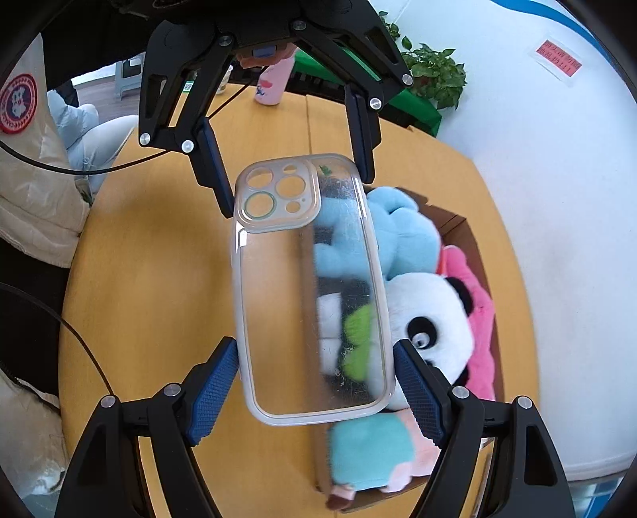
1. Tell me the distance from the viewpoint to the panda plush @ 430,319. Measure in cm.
22.0 cm
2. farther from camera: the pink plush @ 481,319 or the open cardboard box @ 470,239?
the open cardboard box
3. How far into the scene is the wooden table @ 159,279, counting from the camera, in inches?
10.8 in
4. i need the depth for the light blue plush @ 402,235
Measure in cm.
30.5 cm
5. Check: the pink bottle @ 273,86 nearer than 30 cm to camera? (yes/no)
no
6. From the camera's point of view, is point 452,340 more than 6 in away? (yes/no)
yes
